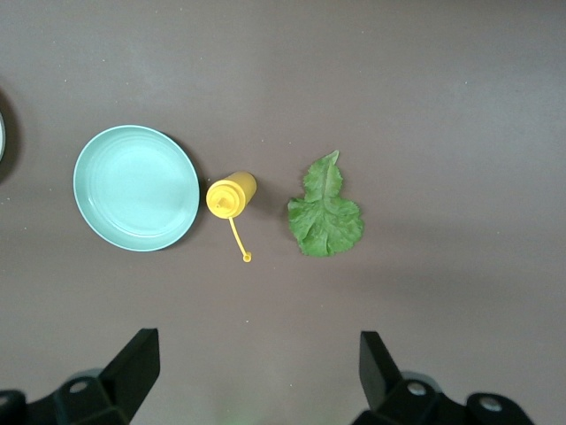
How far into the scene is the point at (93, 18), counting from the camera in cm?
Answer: The depth is 49.9 cm.
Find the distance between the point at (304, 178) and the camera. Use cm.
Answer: I'd say 53.8 cm.
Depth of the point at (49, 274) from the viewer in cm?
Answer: 59.2 cm or so.
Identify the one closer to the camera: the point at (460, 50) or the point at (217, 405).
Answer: The point at (460, 50) is nearer.
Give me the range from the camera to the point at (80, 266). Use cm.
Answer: Roughly 58.7 cm from the viewpoint.
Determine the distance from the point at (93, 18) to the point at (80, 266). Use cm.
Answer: Around 39.6 cm, point to point.
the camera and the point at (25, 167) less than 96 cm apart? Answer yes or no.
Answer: yes
